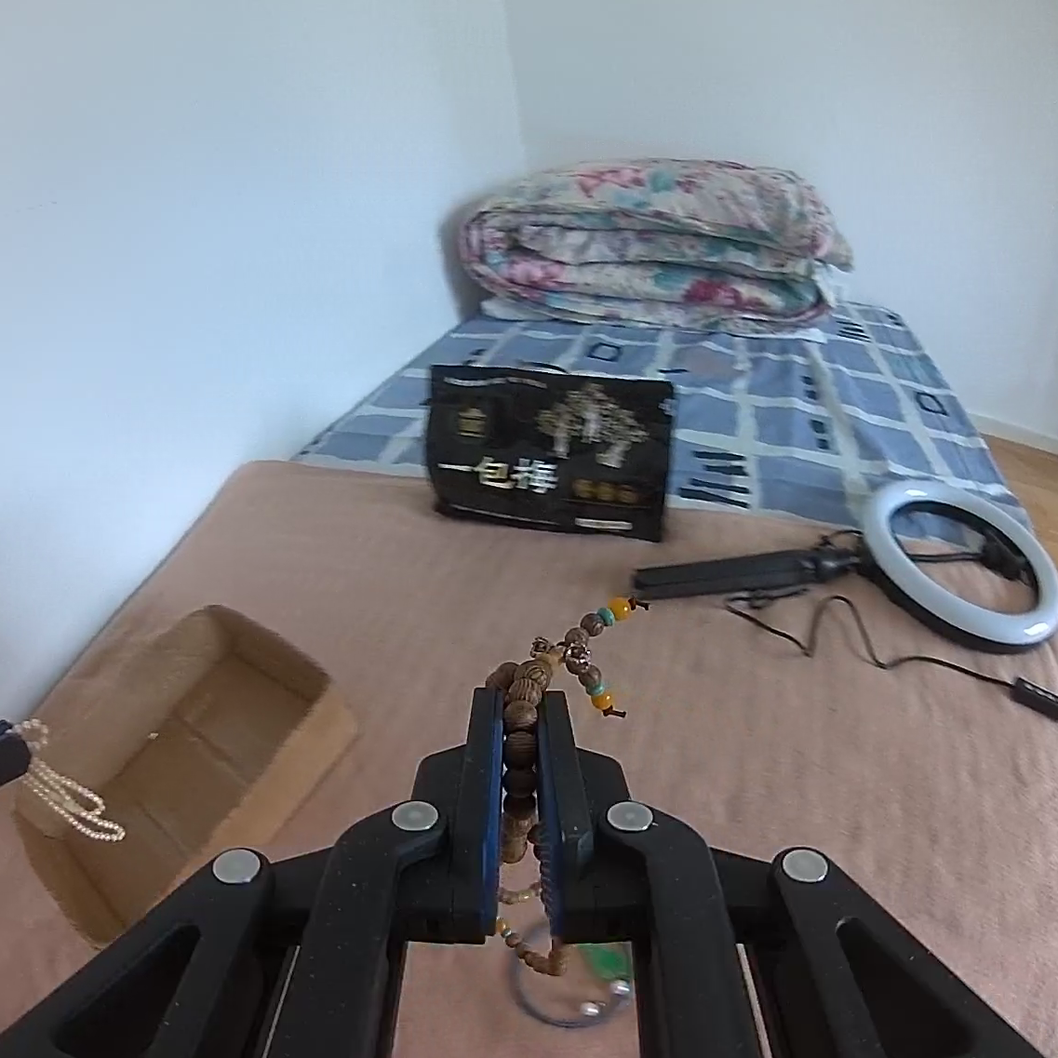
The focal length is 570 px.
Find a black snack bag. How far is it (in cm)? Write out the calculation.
Pixel: (521, 447)
Edges: (426, 440), (669, 461)
Apparent size = √((669 − 426)² + (461 − 440)²) = 244 px
Actual size ≈ 23.3 cm
Depth = focal length × actual size / apparent size = 570 × 23.3 / 244 = 54.4 cm
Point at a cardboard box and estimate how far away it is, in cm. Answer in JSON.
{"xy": [206, 736], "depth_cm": 39.6}
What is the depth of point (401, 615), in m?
0.494
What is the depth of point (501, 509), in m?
0.555
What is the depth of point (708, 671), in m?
0.414
